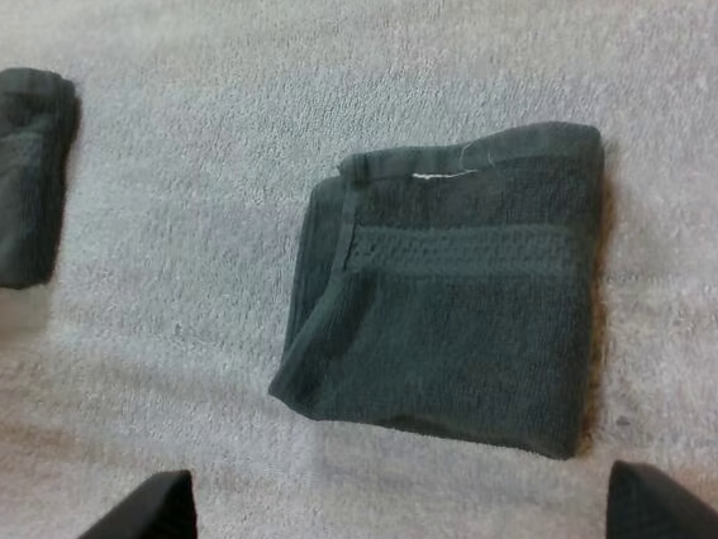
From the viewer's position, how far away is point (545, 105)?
14.77 inches

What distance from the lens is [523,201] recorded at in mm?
348

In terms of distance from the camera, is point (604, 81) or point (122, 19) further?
point (122, 19)

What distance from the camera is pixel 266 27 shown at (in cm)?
47.0

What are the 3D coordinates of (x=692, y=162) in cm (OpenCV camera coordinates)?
(14.4, -4.6, 33.9)

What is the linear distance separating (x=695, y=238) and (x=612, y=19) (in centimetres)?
11.4

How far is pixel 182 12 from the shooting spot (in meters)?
0.51

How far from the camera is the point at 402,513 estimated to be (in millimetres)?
360

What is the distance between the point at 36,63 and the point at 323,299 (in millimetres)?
322

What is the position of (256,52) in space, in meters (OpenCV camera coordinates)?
(-0.062, -0.130, 0.469)

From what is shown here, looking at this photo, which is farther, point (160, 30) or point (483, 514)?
point (160, 30)

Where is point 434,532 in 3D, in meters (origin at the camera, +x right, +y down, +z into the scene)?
(0.035, 0.121, 0.352)

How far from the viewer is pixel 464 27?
40.7cm

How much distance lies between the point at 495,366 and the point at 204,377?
0.571ft

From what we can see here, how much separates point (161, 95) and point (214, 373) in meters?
0.19

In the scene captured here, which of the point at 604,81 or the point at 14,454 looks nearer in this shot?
the point at 604,81

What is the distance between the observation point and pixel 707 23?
35.0 centimetres

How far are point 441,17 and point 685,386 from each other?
0.737 feet

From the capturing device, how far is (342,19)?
0.45m

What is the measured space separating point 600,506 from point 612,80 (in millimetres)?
192

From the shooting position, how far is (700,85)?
0.34m
